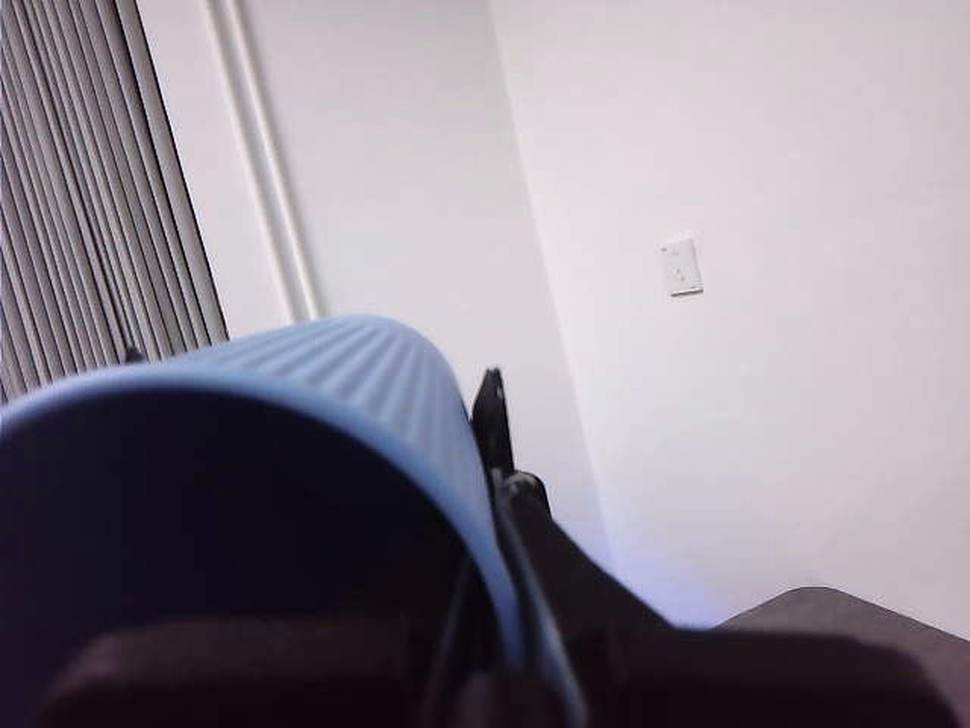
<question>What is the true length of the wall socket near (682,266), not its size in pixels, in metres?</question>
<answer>0.09m</answer>
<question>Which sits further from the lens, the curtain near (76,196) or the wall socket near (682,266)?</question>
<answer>The curtain</answer>
